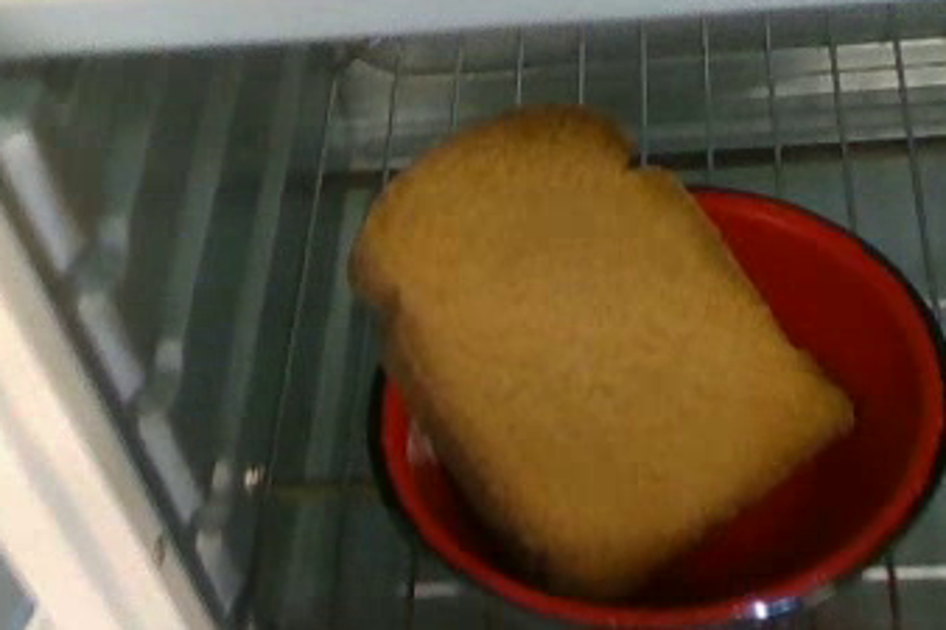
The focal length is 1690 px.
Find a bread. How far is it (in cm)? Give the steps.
Pixel: (603, 382)
Edges: (428, 152), (716, 524)
Apparent size = sqrt((716 - 428)**2 + (524 - 152)**2) = 470 px
Actual size ~ 13.0 cm
Depth = focal length * actual size / apparent size = 1690 * 13.0 / 470 = 46.7 cm
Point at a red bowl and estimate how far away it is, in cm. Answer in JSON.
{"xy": [838, 298], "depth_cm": 47.6}
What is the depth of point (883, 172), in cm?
60.1
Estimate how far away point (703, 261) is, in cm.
47.4
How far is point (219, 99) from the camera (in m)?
0.489
